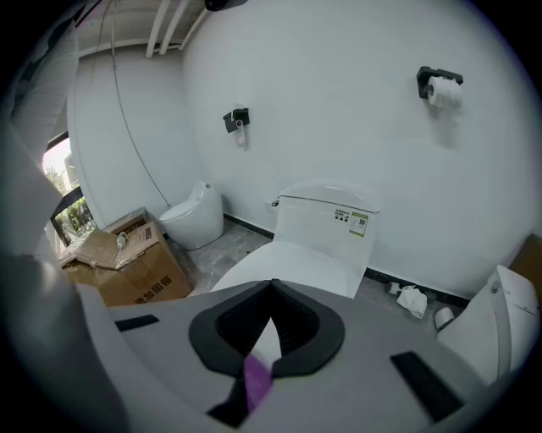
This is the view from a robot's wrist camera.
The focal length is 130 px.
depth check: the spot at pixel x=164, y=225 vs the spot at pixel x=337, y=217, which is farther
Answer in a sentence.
That's the spot at pixel x=164, y=225.
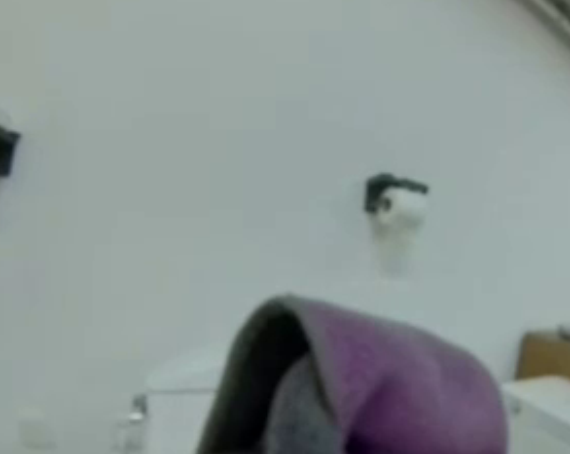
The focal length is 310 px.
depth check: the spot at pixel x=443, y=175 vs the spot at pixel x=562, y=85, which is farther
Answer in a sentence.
That's the spot at pixel x=562, y=85.
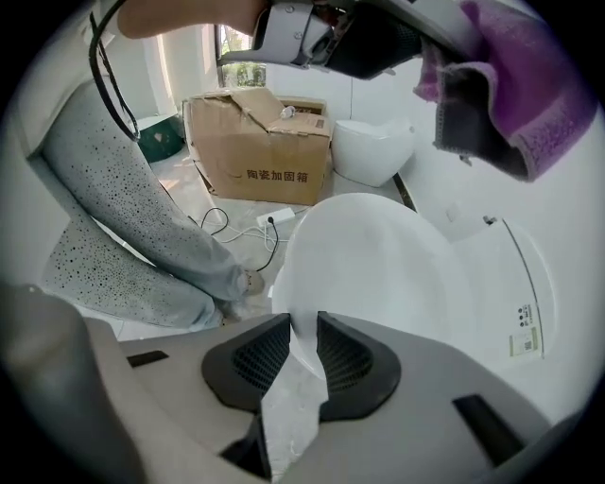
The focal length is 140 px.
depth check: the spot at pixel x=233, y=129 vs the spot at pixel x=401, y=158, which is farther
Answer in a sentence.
That's the spot at pixel x=401, y=158.
